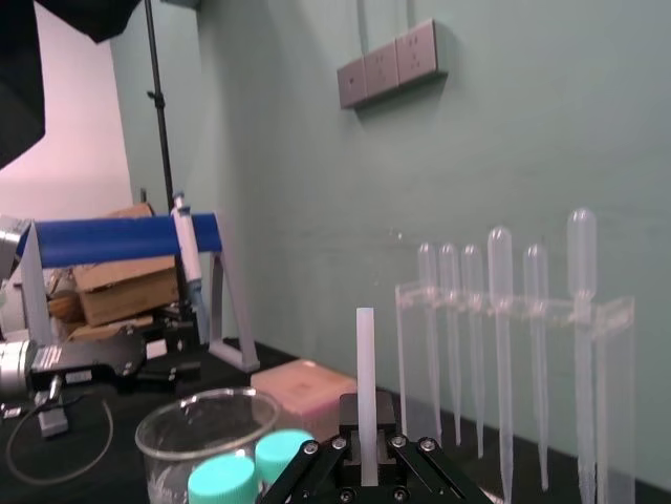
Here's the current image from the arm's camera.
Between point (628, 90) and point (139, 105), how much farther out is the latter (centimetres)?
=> 167.9 centimeters, approximately.
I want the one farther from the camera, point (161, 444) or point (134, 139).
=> It would be point (134, 139).
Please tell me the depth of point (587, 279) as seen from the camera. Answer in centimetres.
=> It's roughly 23.8 centimeters from the lens.
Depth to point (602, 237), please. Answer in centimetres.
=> 58.8 centimeters from the camera.
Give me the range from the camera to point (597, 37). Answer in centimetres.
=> 55.7 centimeters.
